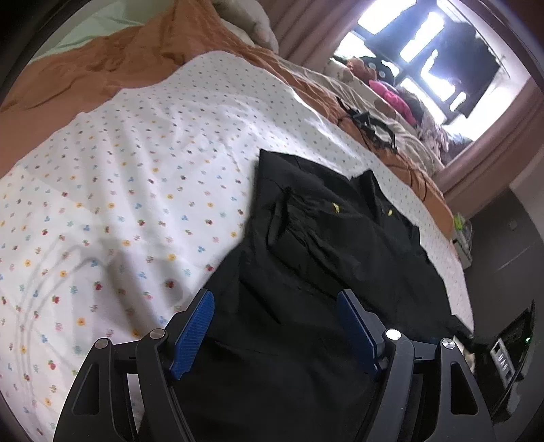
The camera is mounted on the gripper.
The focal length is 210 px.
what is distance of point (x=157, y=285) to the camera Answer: About 15.4 centimetres from the camera.
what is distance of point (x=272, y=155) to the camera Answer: About 33.0 centimetres from the camera.
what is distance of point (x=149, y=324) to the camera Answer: About 13.3 centimetres from the camera.
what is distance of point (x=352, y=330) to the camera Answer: About 8.3 centimetres from the camera.
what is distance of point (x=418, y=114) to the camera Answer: About 109.3 centimetres from the camera.
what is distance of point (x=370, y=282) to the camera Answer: About 27.3 centimetres from the camera.
